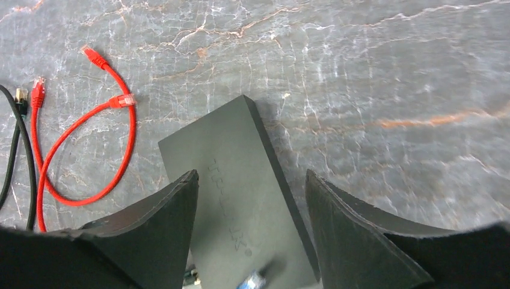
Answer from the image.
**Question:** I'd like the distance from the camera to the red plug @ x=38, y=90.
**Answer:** approx. 0.362 m

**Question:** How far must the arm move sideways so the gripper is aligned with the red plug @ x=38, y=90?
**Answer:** 0.303 m left

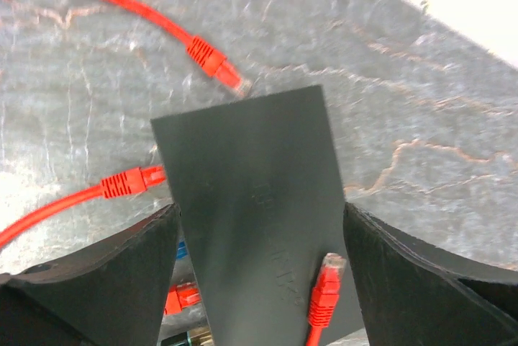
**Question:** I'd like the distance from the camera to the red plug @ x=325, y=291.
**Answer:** approx. 0.180 m

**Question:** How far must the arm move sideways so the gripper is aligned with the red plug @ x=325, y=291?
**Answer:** 0.037 m right

